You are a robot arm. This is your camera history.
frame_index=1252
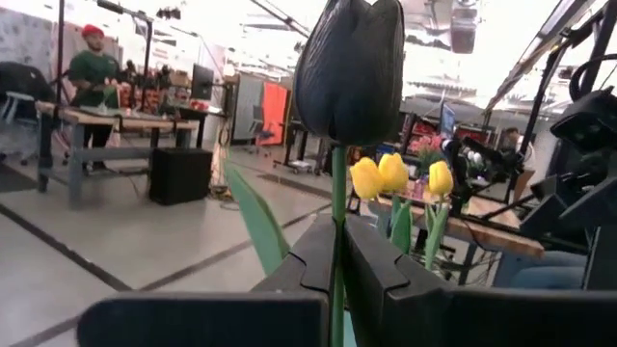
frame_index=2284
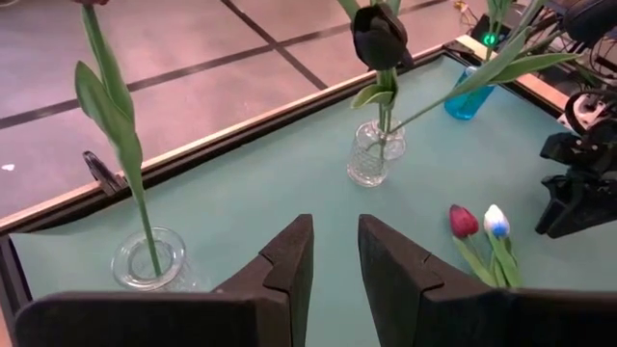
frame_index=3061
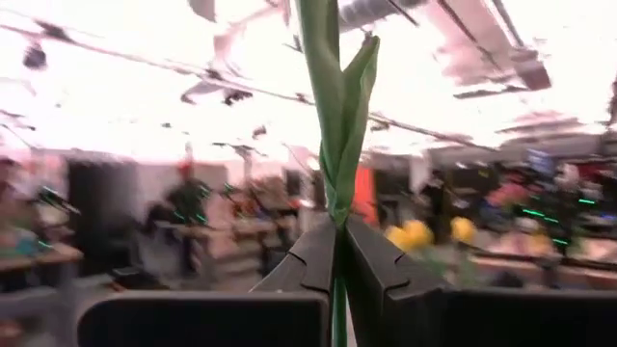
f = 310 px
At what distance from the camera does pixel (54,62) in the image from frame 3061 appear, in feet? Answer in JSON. {"value_ft": 11.9}
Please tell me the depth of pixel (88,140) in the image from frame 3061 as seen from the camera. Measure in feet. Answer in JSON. {"value_ft": 13.1}
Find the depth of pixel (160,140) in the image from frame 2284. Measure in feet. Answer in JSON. {"value_ft": 5.1}
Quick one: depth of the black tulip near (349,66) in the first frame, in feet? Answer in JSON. {"value_ft": 0.3}
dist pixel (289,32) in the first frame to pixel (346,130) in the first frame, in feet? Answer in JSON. {"value_ft": 17.9}
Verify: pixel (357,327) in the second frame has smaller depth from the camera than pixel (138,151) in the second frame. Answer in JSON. {"value": false}
